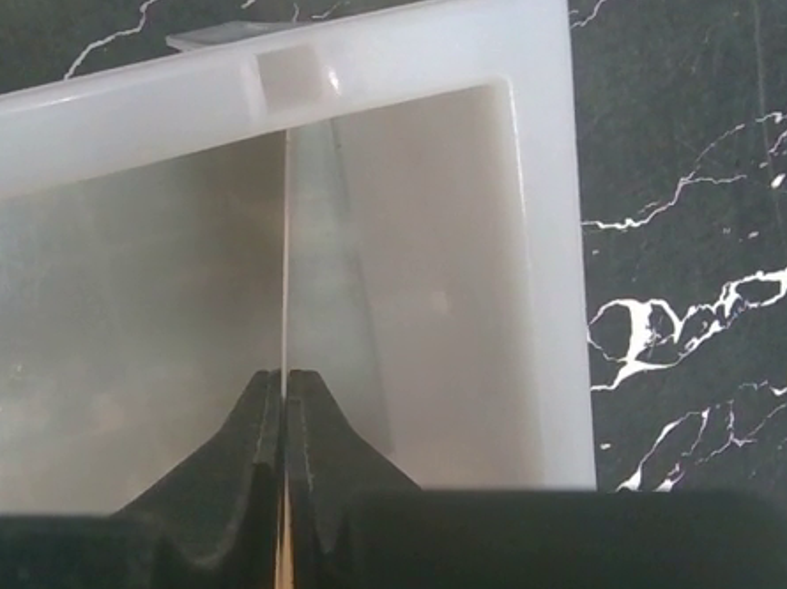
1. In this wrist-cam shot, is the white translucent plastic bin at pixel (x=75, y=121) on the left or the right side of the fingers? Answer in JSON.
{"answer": "left"}
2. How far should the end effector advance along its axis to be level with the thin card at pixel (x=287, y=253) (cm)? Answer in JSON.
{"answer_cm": 3.6}
